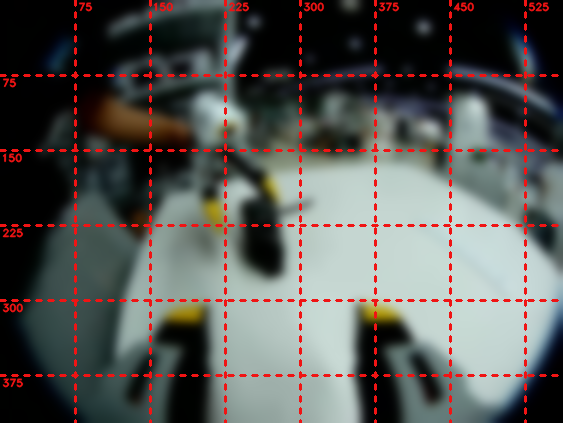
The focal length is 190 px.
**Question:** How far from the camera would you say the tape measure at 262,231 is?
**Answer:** That's 22.7 cm.

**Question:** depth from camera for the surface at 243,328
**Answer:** The depth is 17.3 cm.

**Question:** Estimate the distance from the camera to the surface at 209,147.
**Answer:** The depth is 24.4 cm.

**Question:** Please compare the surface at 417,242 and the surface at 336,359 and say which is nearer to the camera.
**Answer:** That would be the surface at 336,359.

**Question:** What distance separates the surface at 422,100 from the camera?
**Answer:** The depth is 415.6 cm.

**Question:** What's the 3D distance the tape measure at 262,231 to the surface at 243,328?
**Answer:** Close to 11.8 cm.

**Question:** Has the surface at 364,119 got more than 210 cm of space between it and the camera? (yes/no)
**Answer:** Yes.

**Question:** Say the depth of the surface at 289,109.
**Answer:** Approximately 545.8 cm.

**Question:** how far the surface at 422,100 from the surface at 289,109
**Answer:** Roughly 482.6 cm.

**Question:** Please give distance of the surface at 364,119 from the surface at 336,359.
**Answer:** The distance is about 648.1 cm.

